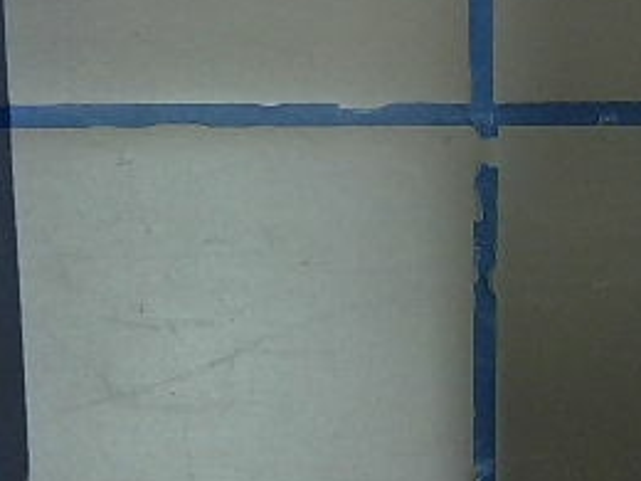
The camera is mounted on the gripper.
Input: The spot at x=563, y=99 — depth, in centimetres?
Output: 48.5 centimetres from the camera.
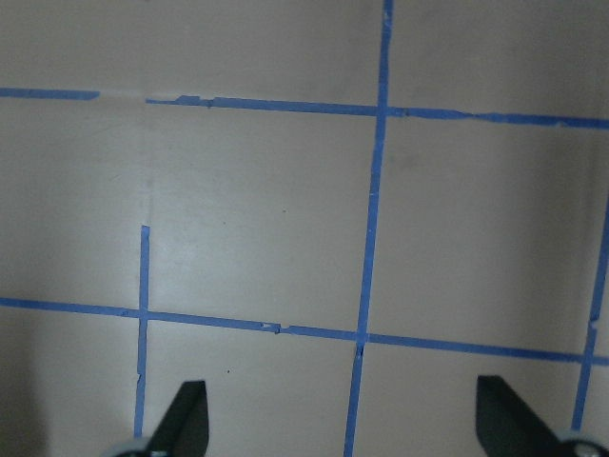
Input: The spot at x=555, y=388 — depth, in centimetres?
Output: 47.2 centimetres from the camera.
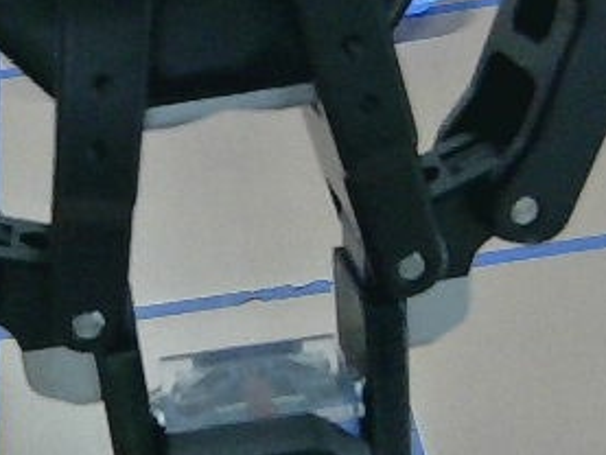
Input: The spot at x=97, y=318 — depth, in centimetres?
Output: 15.8 centimetres from the camera.
